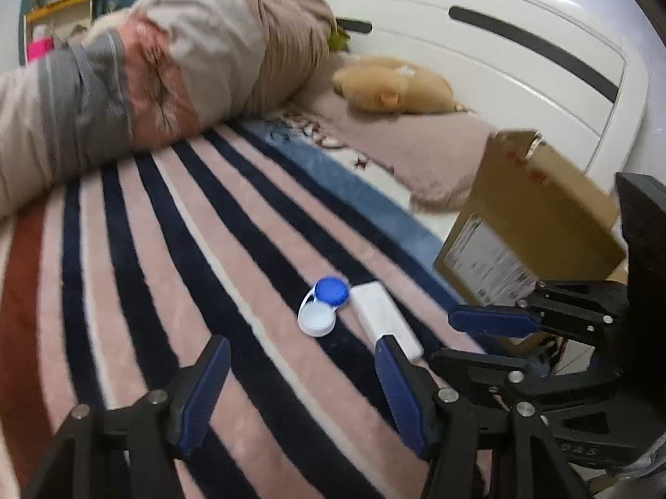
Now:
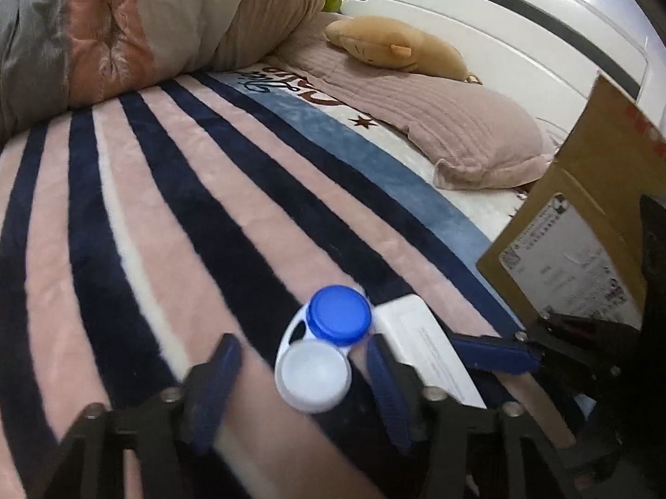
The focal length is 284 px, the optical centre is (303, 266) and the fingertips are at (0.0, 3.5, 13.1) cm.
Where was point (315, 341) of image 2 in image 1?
[318, 303]
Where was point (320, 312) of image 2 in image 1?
[321, 289]
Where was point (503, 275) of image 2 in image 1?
[449, 270]
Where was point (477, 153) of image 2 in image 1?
[443, 183]
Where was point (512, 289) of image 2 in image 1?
[456, 279]
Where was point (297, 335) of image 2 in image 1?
[309, 301]
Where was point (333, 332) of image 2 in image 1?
[327, 299]
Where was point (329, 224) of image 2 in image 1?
[329, 243]
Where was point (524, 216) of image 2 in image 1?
[456, 230]
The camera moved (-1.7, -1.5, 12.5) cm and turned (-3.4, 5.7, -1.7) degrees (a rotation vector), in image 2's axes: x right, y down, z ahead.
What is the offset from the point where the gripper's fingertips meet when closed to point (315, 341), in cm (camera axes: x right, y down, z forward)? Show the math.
Same point in image 1: (318, 303)
Lens distortion: small
With the camera's turn undone = (318, 303) rotated by (3.4, -5.7, 1.7) degrees = (289, 286)
Disparity in y = 286 - 341 = -55 px
Pixels from centre = 286 - 266 = 20 px
Depth = (focal length × move down - pixels from centre × move ahead) / disparity = (284 × (-1.5) - 20 × 12.5) / (-55) = (-426 - 250) / (-55) = -676 / (-55) = 12.3 cm
Right of the camera = (x - centre x) × depth / focal length = (315 - 303) × 12.3 / 284 = 0.5 cm
Down from the camera = (y - centre y) × depth / focal length = (341 - 266) × 12.3 / 284 = 3.2 cm
Offset = (right, down, depth) - fingertips = (0.5, 3.2, 12.3) - (0.0, 3.5, 13.1) = (0.5, -0.3, -0.8) cm
If I closed now, would that point be between the fingertips? yes
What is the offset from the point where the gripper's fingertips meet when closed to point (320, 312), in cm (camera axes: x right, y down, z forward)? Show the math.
Same point in image 1: (321, 289)
Lens distortion: small
With the camera's turn undone = (321, 289) rotated by (3.4, -5.7, 1.7) degrees = (292, 272)
Disparity in y = 272 - 312 = -40 px
Pixels from centre = 272 - 266 = 6 px
Depth = (focal length × move down - pixels from centre × move ahead) / disparity = (284 × (-1.5) - 6 × 12.5) / (-40) = (-426 - 75) / (-40) = -501 / (-40) = 12.5 cm
Right of the camera = (x - centre x) × depth / focal length = (320 - 303) × 12.5 / 284 = 0.7 cm
Down from the camera = (y - centre y) × depth / focal length = (312 - 266) × 12.5 / 284 = 2.0 cm
Offset = (right, down, depth) - fingertips = (0.7, 2.0, 12.5) - (0.0, 3.5, 13.1) = (0.7, -1.5, -0.6) cm
If I closed now, would that point be between the fingertips? maybe
